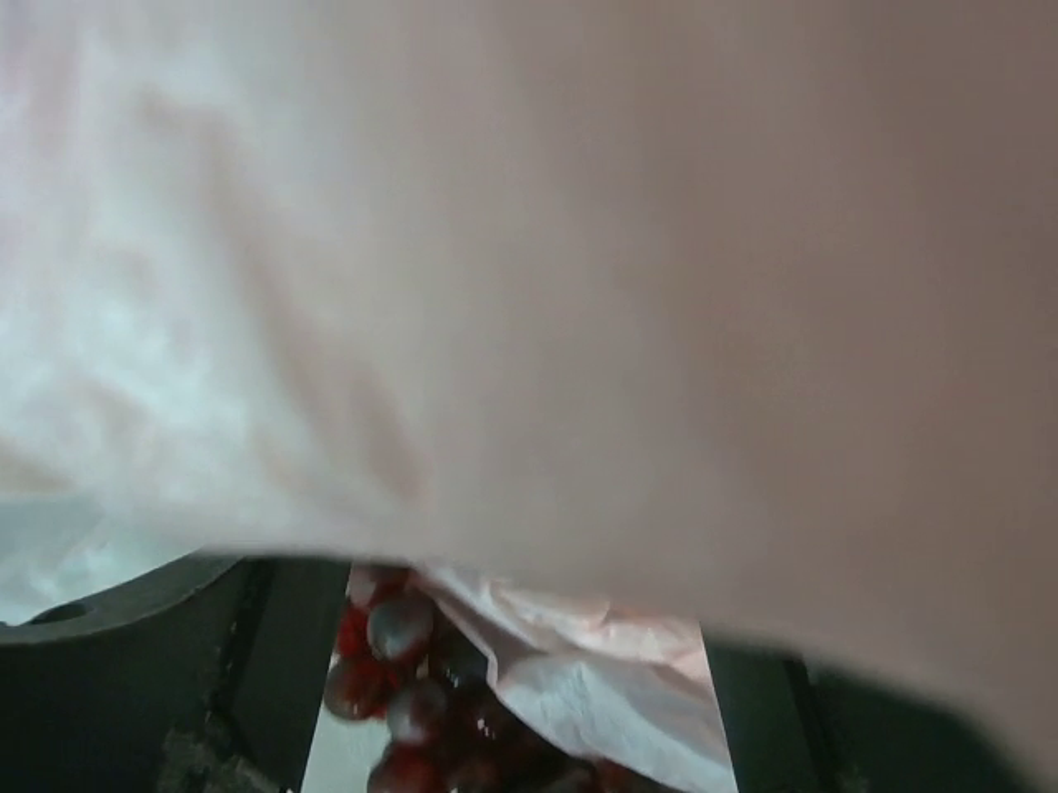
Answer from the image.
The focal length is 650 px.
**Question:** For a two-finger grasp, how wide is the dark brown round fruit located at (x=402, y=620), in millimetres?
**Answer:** 21

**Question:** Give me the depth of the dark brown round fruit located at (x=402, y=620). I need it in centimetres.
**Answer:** 21

